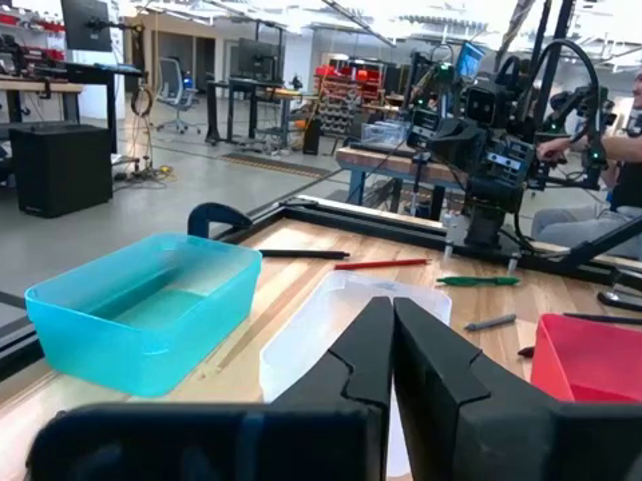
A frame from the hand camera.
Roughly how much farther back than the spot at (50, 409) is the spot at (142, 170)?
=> about 384.1 cm
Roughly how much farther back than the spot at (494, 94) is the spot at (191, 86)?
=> about 421.7 cm
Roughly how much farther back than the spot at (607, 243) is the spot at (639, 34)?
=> about 279.1 cm
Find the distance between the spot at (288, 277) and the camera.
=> about 59.5 cm
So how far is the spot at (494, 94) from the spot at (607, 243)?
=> about 32.7 cm
